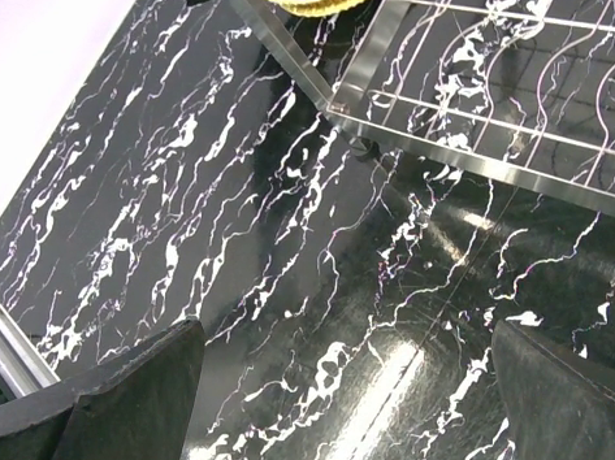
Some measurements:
(1) How far in the gripper's pointing direction does the rack at 588,78 lie beyond the fingertips?
Options: 19 in | 10 in
Solution: 10 in
(2) Lateral shift needed to align the end effector with the rack at 588,78?
Options: 7 in left | 7 in right
Solution: 7 in right
